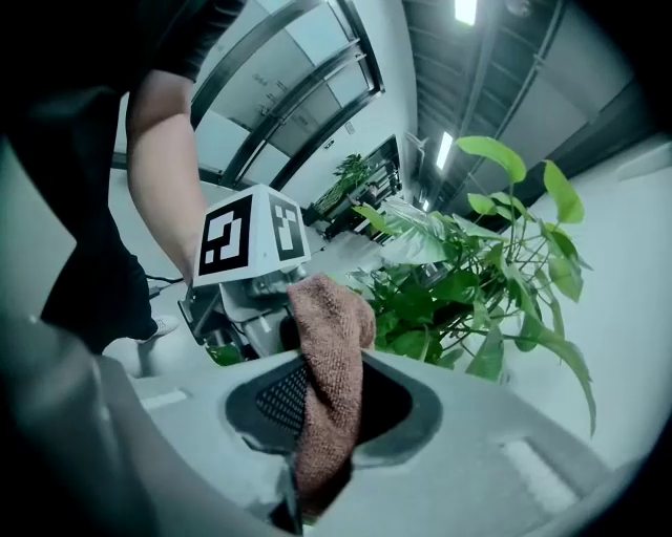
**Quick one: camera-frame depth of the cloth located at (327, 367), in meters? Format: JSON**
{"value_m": 0.077}

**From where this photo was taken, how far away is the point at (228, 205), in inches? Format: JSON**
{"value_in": 3.9}

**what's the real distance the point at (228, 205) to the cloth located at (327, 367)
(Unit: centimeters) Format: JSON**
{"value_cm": 12.6}

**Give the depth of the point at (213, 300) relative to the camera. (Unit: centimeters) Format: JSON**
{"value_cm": 9.3}

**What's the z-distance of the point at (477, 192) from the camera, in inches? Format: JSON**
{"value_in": 86.8}

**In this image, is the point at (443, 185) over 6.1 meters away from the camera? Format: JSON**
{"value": false}

